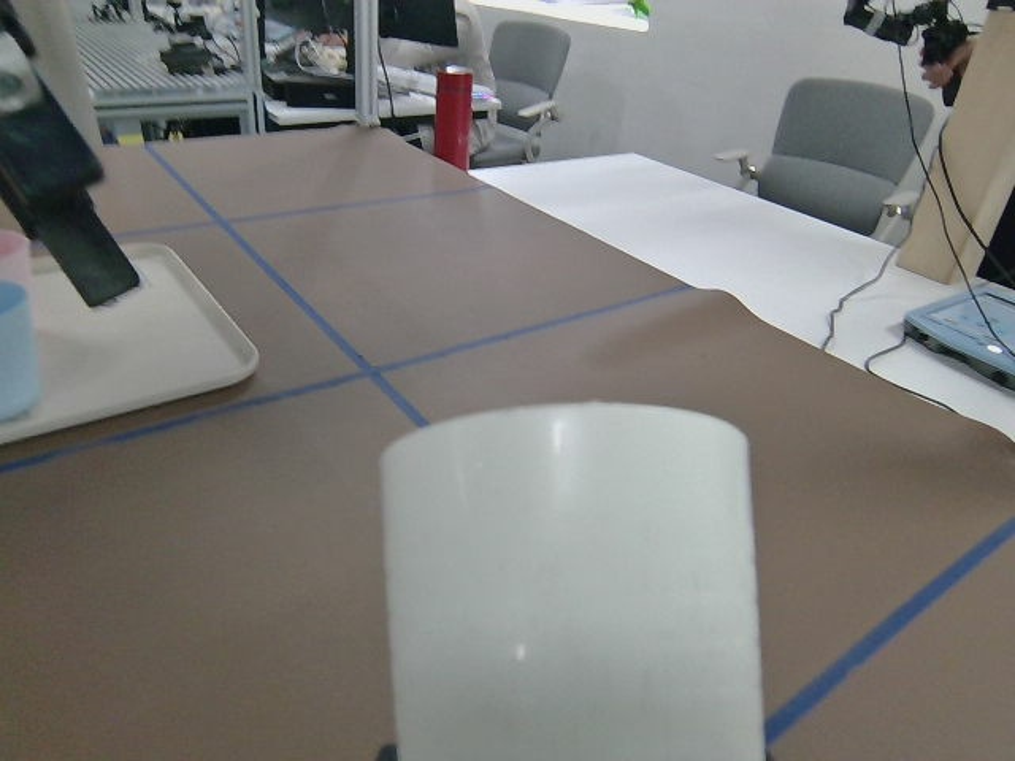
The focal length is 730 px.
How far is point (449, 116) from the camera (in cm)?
127.3
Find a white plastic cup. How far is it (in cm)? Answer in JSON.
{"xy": [568, 543], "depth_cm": 10.3}
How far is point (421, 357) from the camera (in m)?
0.644
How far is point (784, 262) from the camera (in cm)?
121.2
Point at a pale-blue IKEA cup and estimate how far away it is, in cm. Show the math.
Position in the image: (19, 360)
Edges: (19, 284), (19, 414)
Span in pixels = 414 - 284 = 130 px
Physical span ≈ 9.4 cm
Distance from the camera = focal length × physical span / span in pixels = 730 × 9.4 / 130 = 52.8 cm
